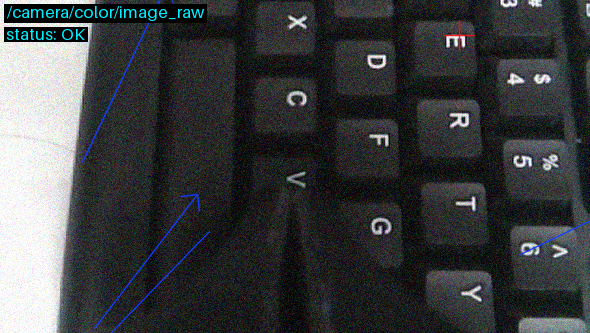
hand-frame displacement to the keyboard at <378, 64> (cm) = right: 2.1 / up: 3.4 / forward: 2.8
